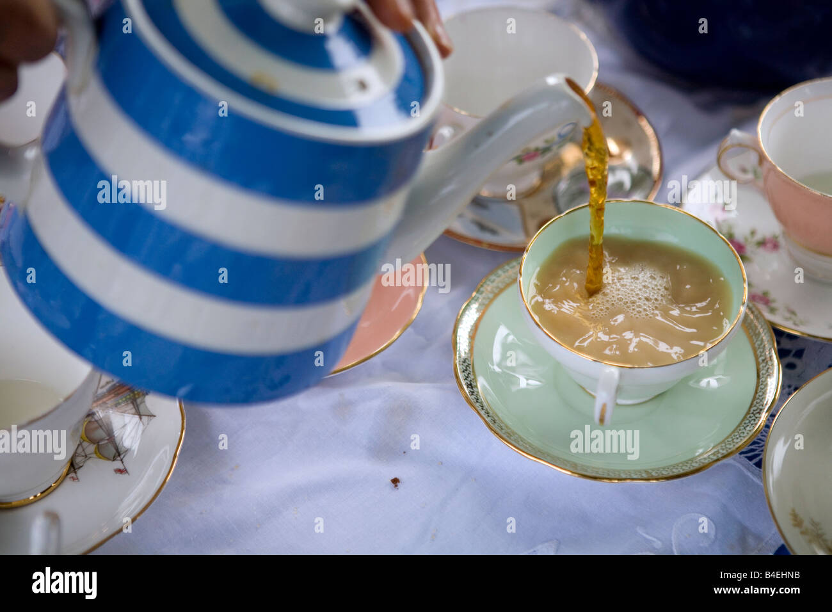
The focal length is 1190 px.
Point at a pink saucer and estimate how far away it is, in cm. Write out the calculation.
Location: (383, 320)
Edges: (330, 374), (427, 260)
Apparent span = √((427 - 330)² + (374 - 260)²) = 150 px
Physical span ≈ 6.6 cm
Distance from the camera = focal length · physical span / apparent span = 1190 · 6.6 / 150 = 52.4 cm
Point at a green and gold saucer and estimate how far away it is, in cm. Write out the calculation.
Location: (566, 406)
Edges: (454, 366), (763, 424)
Apparent span = √((763 - 454)² + (424 - 366)²) = 314 px
Physical span ≈ 13.0 cm
Distance from the camera = focal length · physical span / apparent span = 1190 · 13.0 / 314 = 49.3 cm
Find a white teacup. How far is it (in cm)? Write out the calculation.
Location: (648, 230)
Edges: (596, 421), (669, 207)
Apparent span = √((669 - 596)² + (421 - 207)²) = 226 px
Physical span ≈ 9.4 cm
Distance from the camera = focal length · physical span / apparent span = 1190 · 9.4 / 226 = 49.5 cm
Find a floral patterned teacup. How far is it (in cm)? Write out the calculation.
Location: (504, 76)
Edges: (493, 197), (521, 9)
Apparent span = √((521 - 493)² + (197 - 9)²) = 190 px
Physical span ≈ 9.9 cm
Distance from the camera = focal length · physical span / apparent span = 1190 · 9.9 / 190 = 62.0 cm
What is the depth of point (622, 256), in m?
0.51
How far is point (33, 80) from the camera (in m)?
0.55
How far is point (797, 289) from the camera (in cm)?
53.6
